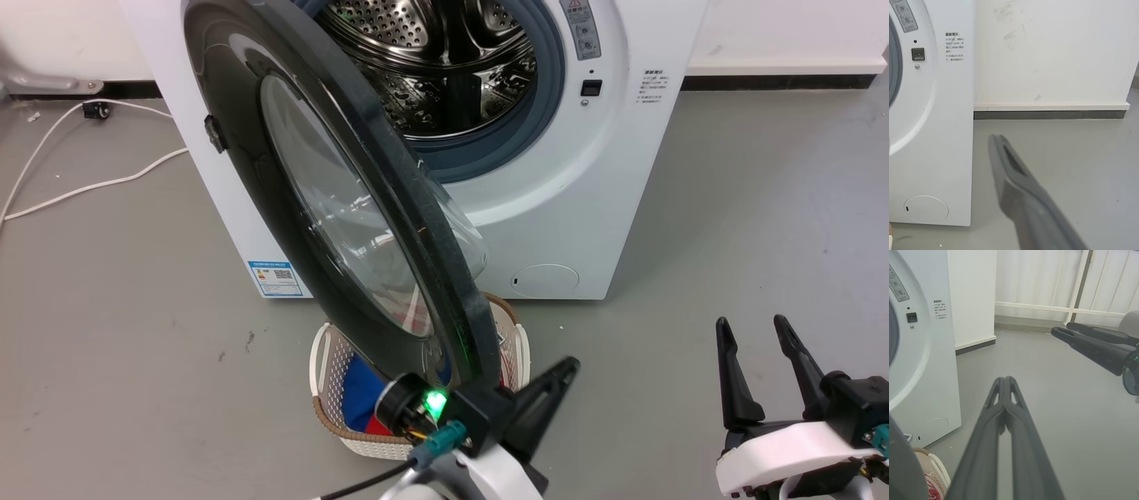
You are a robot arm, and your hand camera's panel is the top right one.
Question: Which lies at the greater depth: point column 928, row 215 or point column 1084, row 157? Tell me briefly.
Answer: The farther one is point column 1084, row 157.

Question: Which lies at the greater depth: point column 972, row 6 or point column 1071, row 188? Tell me briefly.
Answer: The farther one is point column 1071, row 188.

Question: Which lies at the greater depth: point column 1037, row 23 or point column 897, row 116? Tell me briefly.
Answer: The farther one is point column 1037, row 23.

Question: What's the as-the-crow-flies distance from point column 906, row 239 to point column 1037, row 23? Tell me briefly.
Answer: roughly 86.1 centimeters

Question: Tell me how far into the scene point column 906, row 239 sits, measured from the camera. Tell me briefly.
Answer: About 62.5 centimeters.

